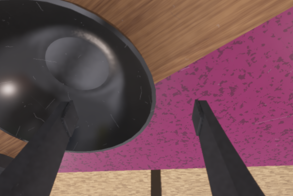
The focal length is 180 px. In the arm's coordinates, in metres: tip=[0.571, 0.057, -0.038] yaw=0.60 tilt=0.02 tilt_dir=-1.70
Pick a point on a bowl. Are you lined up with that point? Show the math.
Bowl: at (64, 68)
Where the gripper would land: (137, 73)
Error right in the picture: about -0.073 m
Error up in the picture: about -0.009 m (measured in the arm's xy plane; from this camera angle, the point appears above the landing spot)
Picture right, in the arm's axes = (cos(yaw), sin(yaw)) = (cos(0.60), sin(0.60)) = (0.825, 0.565)
Picture up, in the arm's axes = (-sin(yaw), cos(yaw)) = (-0.565, 0.825)
Move = error right * picture right + error up * picture up = -0.073 * (0.825, 0.565) + (-0.009) * (-0.565, 0.825) = (-0.055, -0.049) m
Target = tip + move = (0.571, 0.057) + (-0.055, -0.049) = (0.516, 0.008) m
Length of the move = sqrt((-0.055)^2 + (-0.049)^2) = 0.074 m
Lined up (within 0.02 m)? 0.074 >= 0.02, so no
